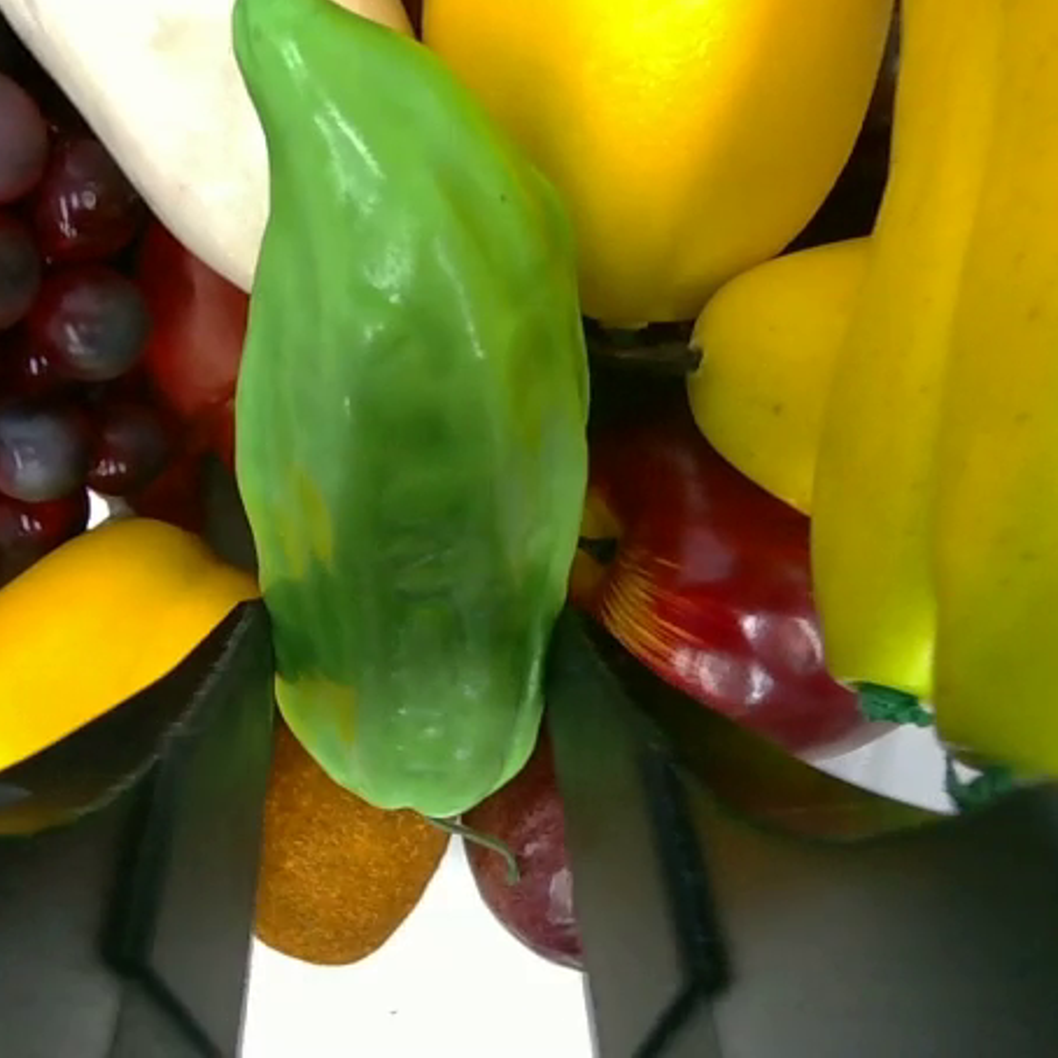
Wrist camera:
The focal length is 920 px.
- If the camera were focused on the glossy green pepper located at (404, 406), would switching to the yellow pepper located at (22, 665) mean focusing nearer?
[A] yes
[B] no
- B
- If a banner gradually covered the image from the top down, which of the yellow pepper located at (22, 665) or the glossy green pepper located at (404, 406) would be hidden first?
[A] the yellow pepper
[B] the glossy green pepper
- B
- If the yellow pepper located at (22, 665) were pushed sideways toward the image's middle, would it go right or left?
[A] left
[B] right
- B
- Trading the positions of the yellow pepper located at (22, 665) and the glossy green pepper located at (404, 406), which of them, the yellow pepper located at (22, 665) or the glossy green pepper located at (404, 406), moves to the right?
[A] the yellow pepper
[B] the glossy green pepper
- A
